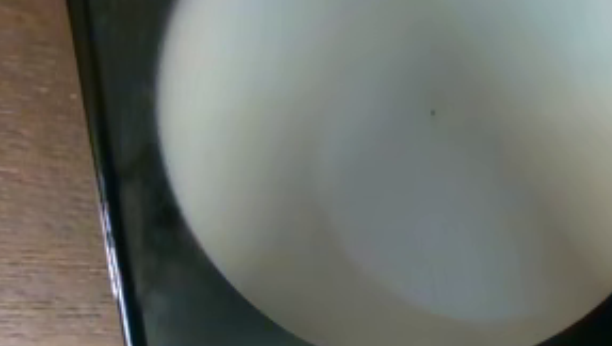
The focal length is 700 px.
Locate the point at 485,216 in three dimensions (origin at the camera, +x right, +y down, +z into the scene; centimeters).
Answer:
(2.1, 0.5, 7.8)

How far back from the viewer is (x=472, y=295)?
0.260 ft

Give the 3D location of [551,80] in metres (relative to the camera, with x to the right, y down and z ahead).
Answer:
(0.027, -0.010, 0.073)

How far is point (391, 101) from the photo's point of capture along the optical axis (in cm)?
7.8

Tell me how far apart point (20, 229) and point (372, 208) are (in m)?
0.12

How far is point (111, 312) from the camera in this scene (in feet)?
0.59

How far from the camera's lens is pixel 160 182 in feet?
0.28

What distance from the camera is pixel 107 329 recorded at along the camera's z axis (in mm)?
181

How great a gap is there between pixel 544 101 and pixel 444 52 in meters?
0.01

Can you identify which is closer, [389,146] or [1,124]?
[389,146]

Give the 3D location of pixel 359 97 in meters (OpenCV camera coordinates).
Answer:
(0.006, -0.008, 0.079)

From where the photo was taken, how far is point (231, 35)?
0.08 metres

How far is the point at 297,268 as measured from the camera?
0.08 meters

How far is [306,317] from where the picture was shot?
0.08 metres

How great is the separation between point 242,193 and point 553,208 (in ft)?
0.12

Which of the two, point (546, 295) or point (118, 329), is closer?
point (546, 295)

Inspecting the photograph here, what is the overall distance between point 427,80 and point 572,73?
0.02 m

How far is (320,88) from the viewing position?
8.0cm

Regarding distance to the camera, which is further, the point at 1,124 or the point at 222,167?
the point at 1,124

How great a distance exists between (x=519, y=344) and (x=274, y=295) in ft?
0.10

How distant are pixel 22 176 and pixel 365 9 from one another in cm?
12.1
